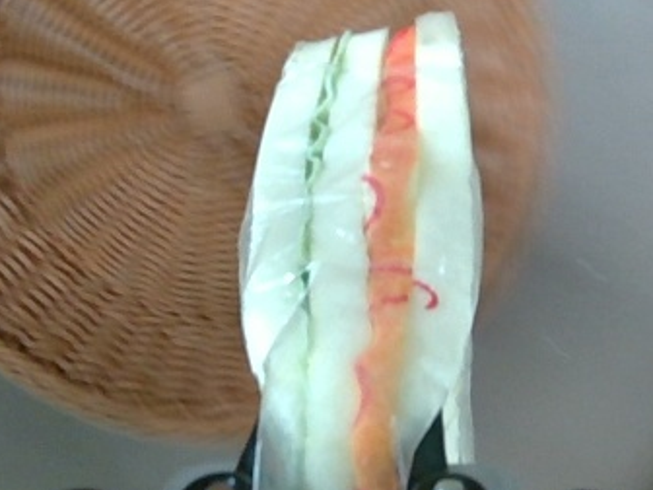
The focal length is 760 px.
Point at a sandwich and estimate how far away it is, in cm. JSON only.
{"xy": [364, 277], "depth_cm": 14.0}
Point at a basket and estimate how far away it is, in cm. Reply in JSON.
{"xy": [61, 121], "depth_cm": 35.7}
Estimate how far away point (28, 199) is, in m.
0.36
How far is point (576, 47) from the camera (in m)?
0.35
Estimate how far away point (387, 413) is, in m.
0.13
